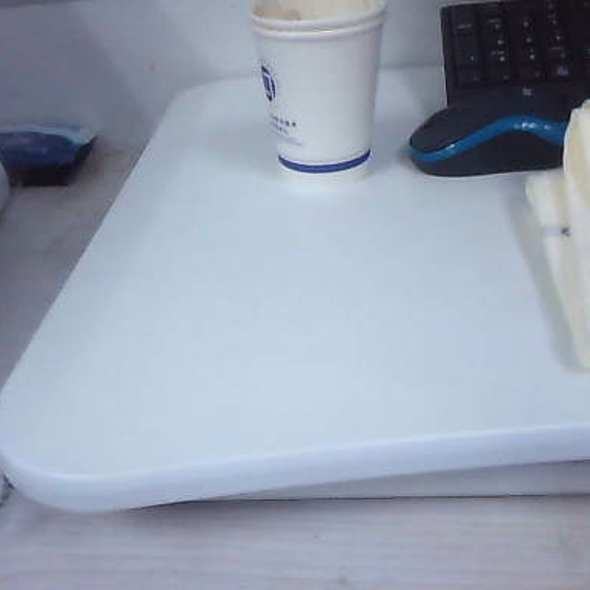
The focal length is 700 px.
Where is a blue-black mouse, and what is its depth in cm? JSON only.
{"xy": [498, 129], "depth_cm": 38.4}
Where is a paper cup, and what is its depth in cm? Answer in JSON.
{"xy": [321, 60], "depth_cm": 35.3}
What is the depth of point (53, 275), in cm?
44.8
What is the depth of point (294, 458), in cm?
23.3
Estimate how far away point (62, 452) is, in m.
0.240
